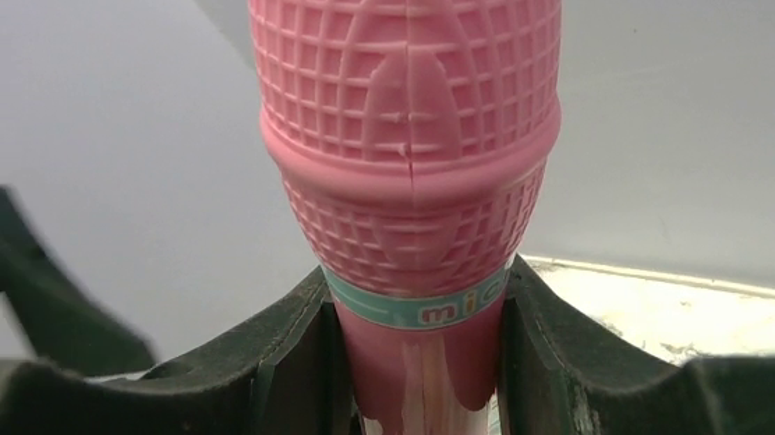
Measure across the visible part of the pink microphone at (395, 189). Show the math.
True size: about 3.6 cm
Opposite edges: (286, 189), (538, 189)
Size in pixels = 538 - 286 = 252 px
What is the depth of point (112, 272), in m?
0.673
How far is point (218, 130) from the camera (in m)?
0.757
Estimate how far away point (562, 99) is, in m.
0.492
